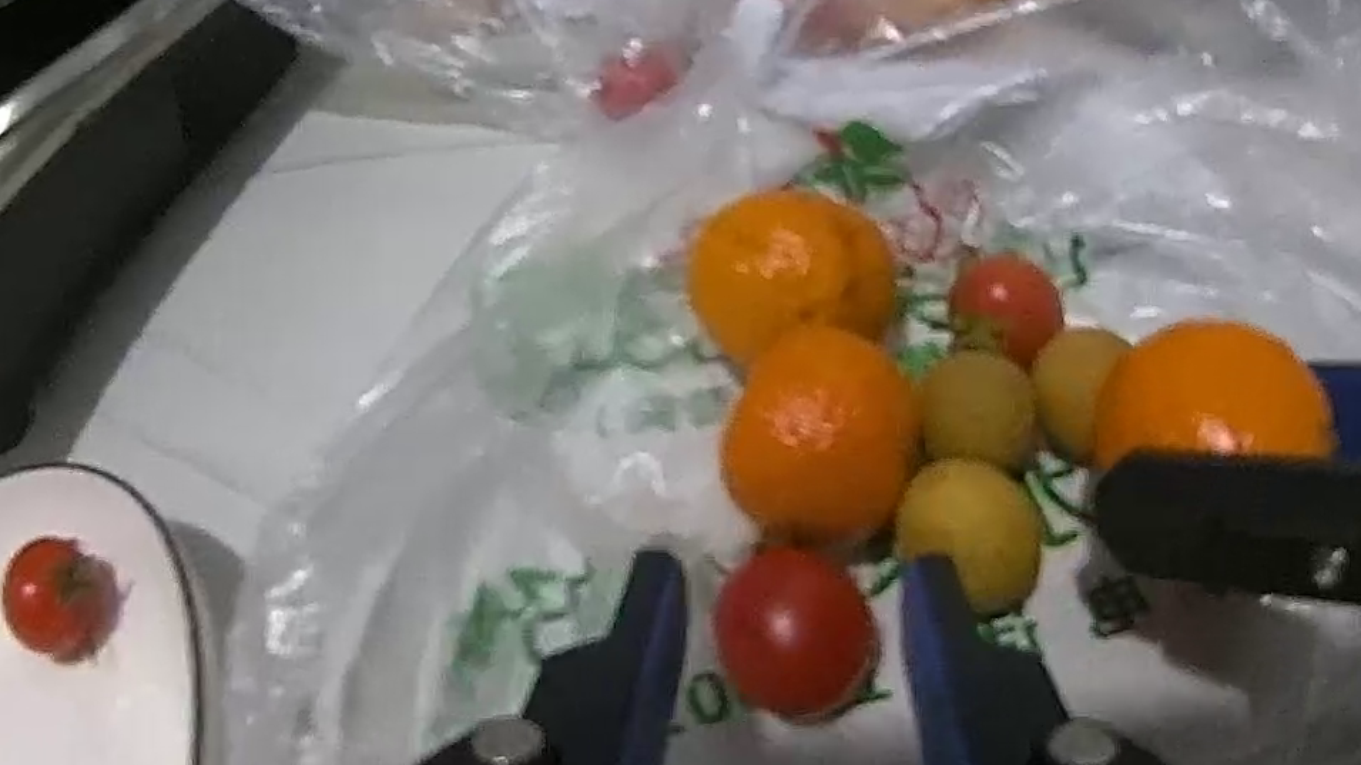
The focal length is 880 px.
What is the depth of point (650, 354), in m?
0.205
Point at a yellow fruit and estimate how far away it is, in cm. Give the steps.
Pixel: (971, 513)
Endpoints: (911, 484), (1038, 577)
Apparent span = sqrt((1038 - 911)^2 + (577 - 484)^2) = 157 px
Real span: about 2.7 cm
Depth = focal length * real span / apparent span = 880 * 2.7 / 157 = 15.1 cm
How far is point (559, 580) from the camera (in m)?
0.164
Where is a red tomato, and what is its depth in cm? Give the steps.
Pixel: (795, 636)
Endpoints: (733, 573), (853, 693)
Apparent span = sqrt((853 - 733)^2 + (693 - 573)^2) = 170 px
Real span: about 2.7 cm
Depth = focal length * real span / apparent span = 880 * 2.7 / 170 = 14.0 cm
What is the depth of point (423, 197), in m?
0.286
